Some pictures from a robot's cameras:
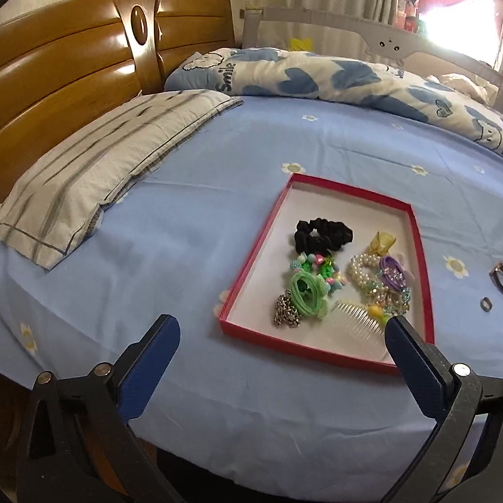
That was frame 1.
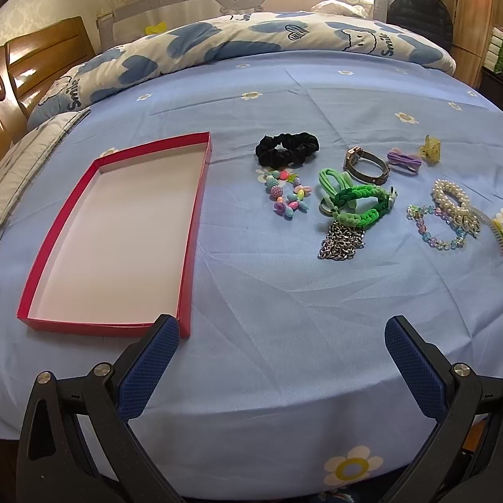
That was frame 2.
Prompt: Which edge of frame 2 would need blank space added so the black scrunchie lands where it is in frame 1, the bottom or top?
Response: top

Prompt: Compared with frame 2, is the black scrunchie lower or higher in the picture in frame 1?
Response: lower

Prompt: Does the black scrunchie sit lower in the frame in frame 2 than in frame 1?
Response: no

